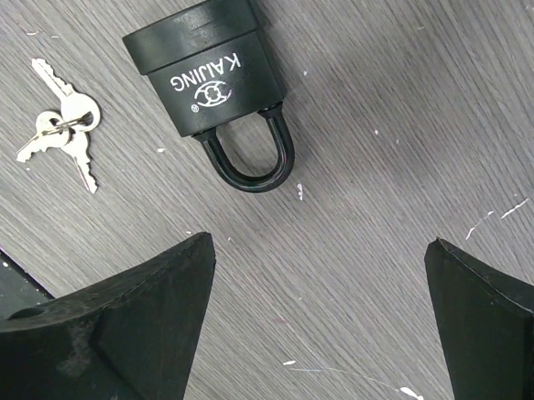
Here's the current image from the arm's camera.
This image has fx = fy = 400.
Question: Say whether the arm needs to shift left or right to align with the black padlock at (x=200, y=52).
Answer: left

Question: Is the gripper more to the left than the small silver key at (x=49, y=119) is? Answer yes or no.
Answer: no

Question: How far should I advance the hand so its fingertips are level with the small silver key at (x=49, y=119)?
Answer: 3.0 inches

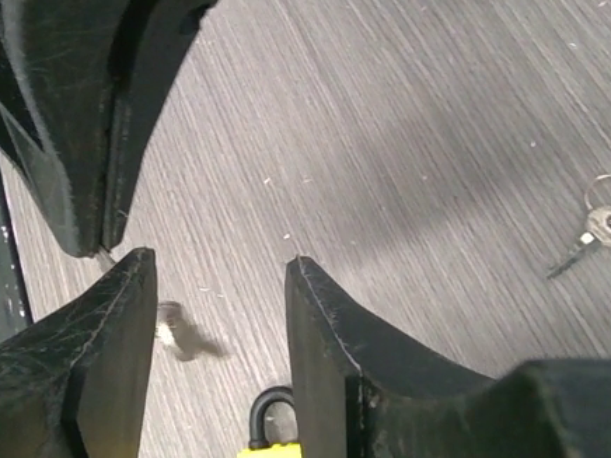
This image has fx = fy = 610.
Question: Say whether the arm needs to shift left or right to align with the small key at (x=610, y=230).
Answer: right

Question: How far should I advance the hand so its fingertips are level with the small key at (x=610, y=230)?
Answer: 3.1 inches

